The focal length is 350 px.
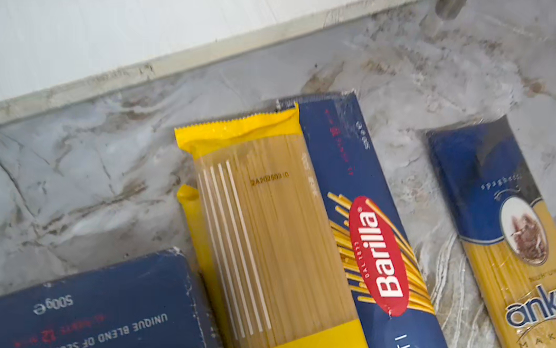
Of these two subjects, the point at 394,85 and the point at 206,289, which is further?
the point at 394,85

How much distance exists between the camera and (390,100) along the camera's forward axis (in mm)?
343

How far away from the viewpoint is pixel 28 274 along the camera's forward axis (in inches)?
10.16

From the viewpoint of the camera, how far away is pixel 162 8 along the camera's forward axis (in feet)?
0.905

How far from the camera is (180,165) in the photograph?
301 millimetres

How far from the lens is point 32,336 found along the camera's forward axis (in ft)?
0.589

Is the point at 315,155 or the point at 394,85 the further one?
the point at 394,85

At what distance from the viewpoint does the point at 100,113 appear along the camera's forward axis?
313 millimetres

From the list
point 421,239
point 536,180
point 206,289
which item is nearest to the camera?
point 206,289

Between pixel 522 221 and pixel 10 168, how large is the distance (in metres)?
0.402

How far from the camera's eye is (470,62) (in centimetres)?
37.0

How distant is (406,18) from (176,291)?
13.39 inches

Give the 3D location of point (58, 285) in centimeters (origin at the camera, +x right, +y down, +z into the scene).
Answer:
(-11.3, 5.5, 18.8)

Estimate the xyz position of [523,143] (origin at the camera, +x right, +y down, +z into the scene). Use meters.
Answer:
(0.240, -0.027, 0.338)

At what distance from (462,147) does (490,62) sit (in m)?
0.128

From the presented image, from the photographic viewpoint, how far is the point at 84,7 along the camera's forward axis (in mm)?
270

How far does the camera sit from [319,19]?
0.967 feet

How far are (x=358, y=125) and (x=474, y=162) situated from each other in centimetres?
10.6

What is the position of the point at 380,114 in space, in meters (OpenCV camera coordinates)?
(0.097, -0.049, 0.335)

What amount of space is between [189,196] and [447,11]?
1.040 ft

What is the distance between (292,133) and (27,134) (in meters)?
0.207

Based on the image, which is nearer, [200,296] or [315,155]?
[200,296]

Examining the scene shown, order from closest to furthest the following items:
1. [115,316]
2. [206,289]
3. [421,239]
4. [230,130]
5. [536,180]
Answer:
[115,316] → [206,289] → [230,130] → [421,239] → [536,180]
